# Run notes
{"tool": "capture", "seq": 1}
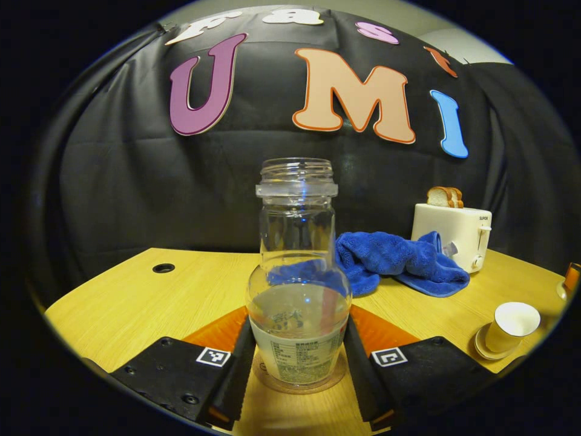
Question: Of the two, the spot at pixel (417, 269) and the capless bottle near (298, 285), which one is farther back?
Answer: The spot at pixel (417, 269) is farther.

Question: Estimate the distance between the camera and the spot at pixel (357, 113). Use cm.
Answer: 38.3 centimetres, roughly.

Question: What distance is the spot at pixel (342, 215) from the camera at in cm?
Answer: Roughly 45.8 centimetres.

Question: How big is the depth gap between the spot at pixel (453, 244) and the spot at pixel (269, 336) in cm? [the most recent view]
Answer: Approximately 19.4 centimetres.

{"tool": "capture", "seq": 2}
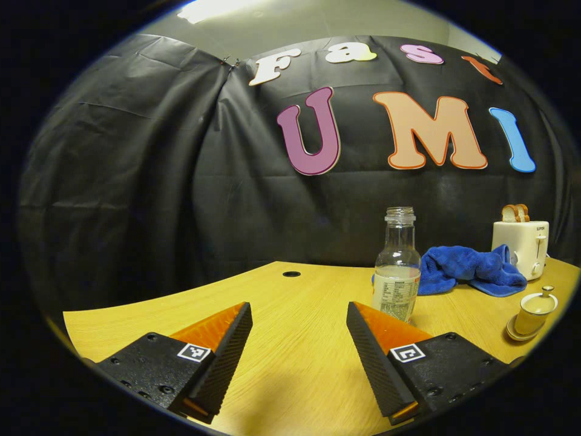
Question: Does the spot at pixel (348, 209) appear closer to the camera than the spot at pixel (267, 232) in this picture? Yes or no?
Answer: yes

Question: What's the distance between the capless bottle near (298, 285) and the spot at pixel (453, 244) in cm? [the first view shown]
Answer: Close to 37.1 centimetres.

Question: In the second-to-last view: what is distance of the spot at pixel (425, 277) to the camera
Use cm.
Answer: 26.6 centimetres from the camera.

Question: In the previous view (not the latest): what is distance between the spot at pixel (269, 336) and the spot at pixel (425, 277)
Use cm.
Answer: About 30.9 centimetres, straight-line.

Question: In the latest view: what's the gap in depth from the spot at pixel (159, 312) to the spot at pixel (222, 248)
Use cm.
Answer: About 47.7 centimetres further away.

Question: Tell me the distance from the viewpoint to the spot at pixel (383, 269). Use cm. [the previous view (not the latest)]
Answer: It's 28.8 centimetres away.

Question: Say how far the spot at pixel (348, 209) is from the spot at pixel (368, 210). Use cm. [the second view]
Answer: It's about 6.2 centimetres.

